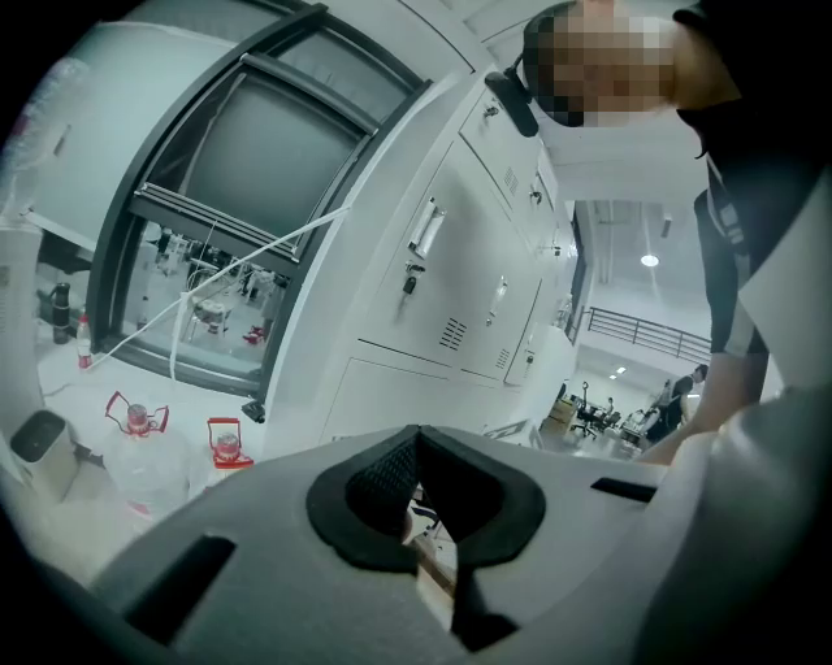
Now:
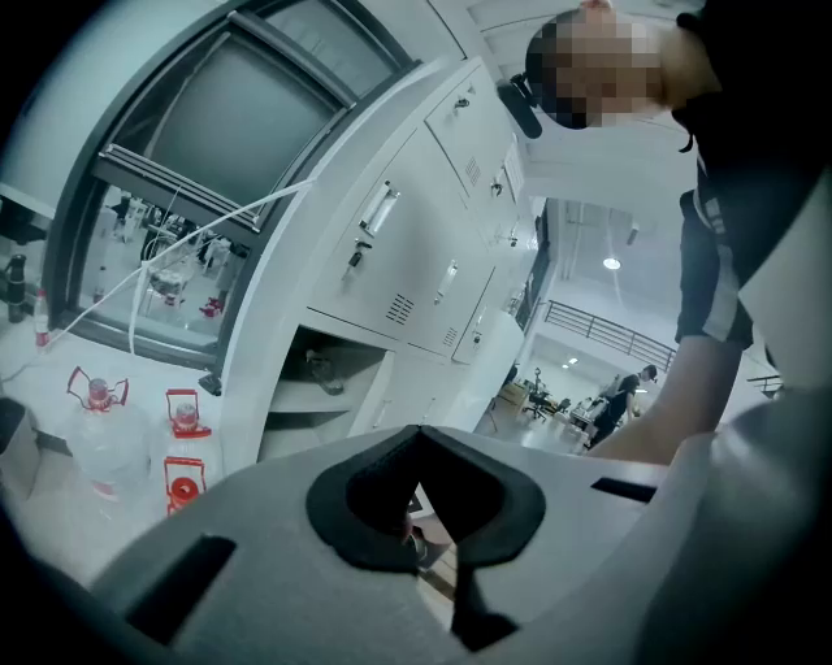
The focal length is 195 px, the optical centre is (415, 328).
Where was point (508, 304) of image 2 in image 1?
[556, 317]
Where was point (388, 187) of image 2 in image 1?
[433, 205]
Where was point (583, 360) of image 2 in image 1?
[631, 368]
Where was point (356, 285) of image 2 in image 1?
[409, 312]
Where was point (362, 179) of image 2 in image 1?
[407, 198]
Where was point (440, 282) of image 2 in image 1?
[491, 302]
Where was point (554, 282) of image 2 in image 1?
[593, 287]
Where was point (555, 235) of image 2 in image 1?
[588, 238]
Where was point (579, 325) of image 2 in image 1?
[624, 331]
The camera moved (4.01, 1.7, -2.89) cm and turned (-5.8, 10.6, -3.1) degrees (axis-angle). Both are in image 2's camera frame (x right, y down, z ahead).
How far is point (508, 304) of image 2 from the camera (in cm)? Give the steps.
Match in image 1: (556, 317)
Lens distortion: too large to triangulate
Depth ≈ 107.1 cm
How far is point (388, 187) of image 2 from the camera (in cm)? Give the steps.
Match in image 1: (433, 205)
Lens distortion: too large to triangulate
Depth ≈ 31.7 cm
